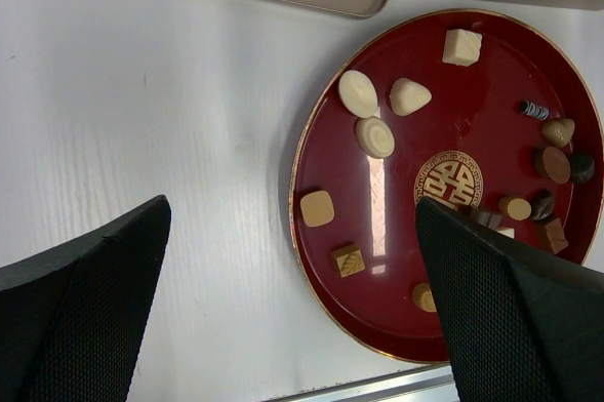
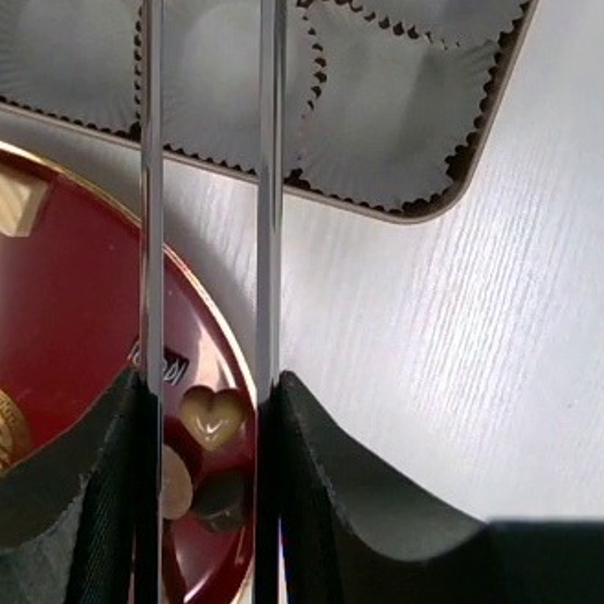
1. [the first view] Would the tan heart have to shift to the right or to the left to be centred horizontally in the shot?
Left
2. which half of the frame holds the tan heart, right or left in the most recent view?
Left
